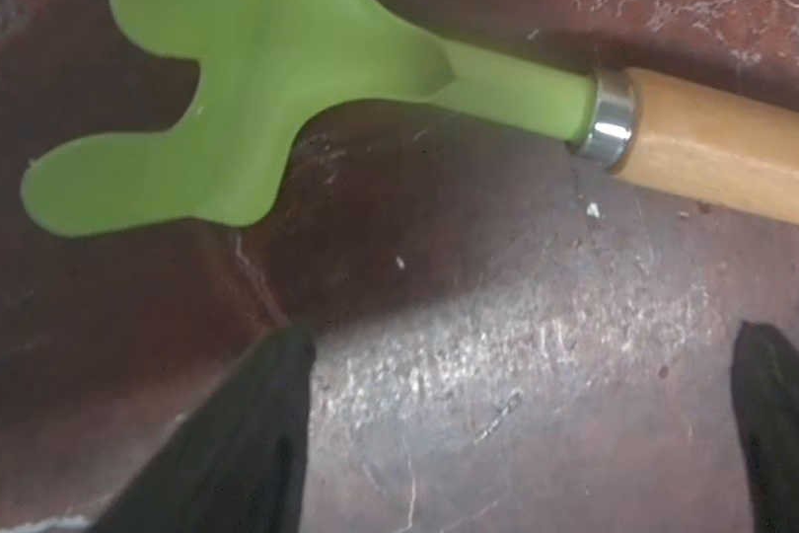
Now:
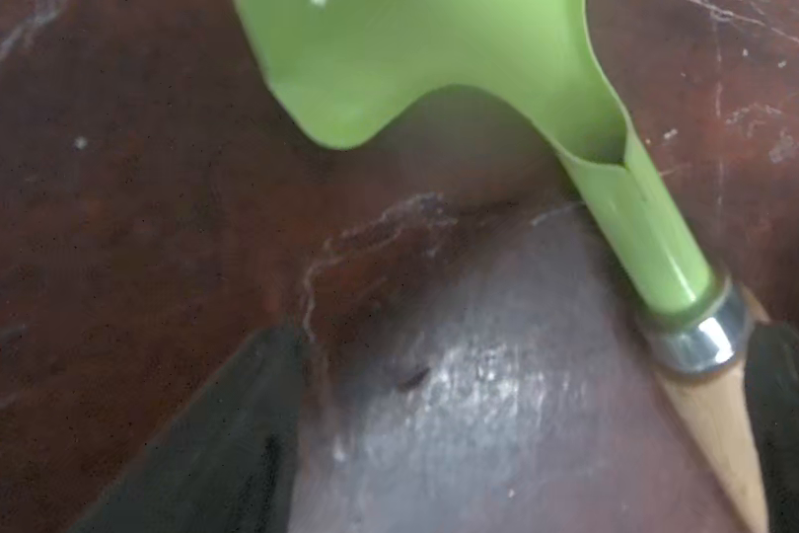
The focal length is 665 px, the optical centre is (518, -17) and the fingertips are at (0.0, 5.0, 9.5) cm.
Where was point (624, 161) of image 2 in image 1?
[460, 75]
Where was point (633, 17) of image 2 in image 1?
out of view
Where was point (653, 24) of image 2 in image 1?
out of view
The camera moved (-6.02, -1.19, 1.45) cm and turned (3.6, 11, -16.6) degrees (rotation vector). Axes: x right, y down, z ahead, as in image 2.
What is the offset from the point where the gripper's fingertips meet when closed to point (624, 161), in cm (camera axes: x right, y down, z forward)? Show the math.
In image 1: (460, 75)
Lens distortion: small
Corrected for the turn = (460, 75) rotated by (-3.6, -11, 16.6) degrees = (296, 82)
Parallax in x = 296 - 624 = -328 px
Pixels from centre = 296 - 518 = -222 px
Depth = (focal length · move right - pixels from centre · move ahead) / parallax = (665 · (-6.02) - (-222) · 1.45) / (-328) = (-4003.3 - (-321.9)) / (-328) = -3681.4 / (-328) = 11.2 cm
Right of the camera ≈ 1.8 cm
Down from the camera ≈ 2.8 cm
From the fingertips = (right, down, depth) - fingertips = (1.8, 2.8, 11.2) - (0.0, 5.0, 9.5) = (1.8, -2.2, 1.7) cm
Would the fingertips close on that exact spot? no
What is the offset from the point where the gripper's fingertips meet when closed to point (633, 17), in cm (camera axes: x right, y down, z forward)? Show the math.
In image 1: out of view, so can't triangulate
Depth ≈ 12.9 cm
Right of the camera = (x - centre x) · depth / focal length = (633 - 518) · 12.9 / 665 = 2.2 cm
Down from the camera = (y - centre y) · depth / focal length = (17 - (-17)) · 12.9 / 665 = 0.7 cm
From the fingertips = (right, down, depth) - fingertips = (2.2, 0.7, 12.9) - (0.0, 5.0, 9.5) = (2.2, -4.3, 3.4) cm
Would the fingertips close on that exact spot? no
